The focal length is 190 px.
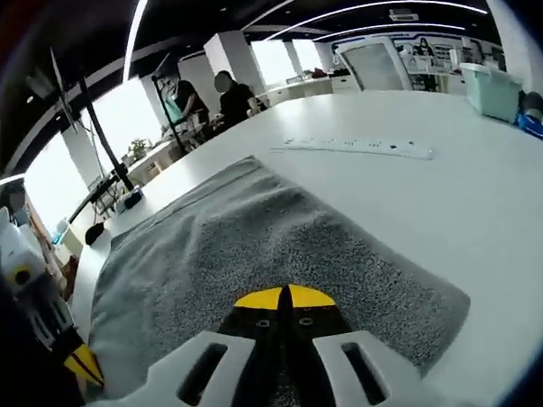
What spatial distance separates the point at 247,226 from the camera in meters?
0.191

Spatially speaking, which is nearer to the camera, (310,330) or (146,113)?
(310,330)

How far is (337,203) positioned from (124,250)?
32.6cm

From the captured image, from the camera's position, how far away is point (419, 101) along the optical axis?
37.2cm

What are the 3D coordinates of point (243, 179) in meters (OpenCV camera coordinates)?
(-0.042, -0.036, 0.286)

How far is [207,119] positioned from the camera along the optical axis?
6.929ft

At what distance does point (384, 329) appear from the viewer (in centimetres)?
7.5

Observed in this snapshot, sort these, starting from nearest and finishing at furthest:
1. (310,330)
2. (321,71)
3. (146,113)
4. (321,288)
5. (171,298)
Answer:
(310,330)
(321,288)
(171,298)
(321,71)
(146,113)

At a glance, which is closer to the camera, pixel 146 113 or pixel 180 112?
pixel 180 112

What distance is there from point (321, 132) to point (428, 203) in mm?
266

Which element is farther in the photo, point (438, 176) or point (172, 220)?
point (172, 220)

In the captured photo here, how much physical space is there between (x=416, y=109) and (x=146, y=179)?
2205 mm

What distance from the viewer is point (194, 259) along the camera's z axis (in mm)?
175

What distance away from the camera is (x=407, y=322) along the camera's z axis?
2.78 inches

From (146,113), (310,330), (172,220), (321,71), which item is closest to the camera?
(310,330)

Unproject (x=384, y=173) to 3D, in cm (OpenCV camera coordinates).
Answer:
(12.7, -3.4, 18.5)

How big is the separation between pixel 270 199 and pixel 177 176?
1.202ft

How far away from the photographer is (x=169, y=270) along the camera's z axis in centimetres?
17.5

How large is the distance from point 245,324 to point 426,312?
0.101 m

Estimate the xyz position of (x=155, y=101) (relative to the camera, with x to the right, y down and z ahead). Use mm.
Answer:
(-2637, -2272, 3235)

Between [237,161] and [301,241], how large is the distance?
0.271 metres

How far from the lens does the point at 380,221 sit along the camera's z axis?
5.48 inches

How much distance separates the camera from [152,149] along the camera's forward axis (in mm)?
2470
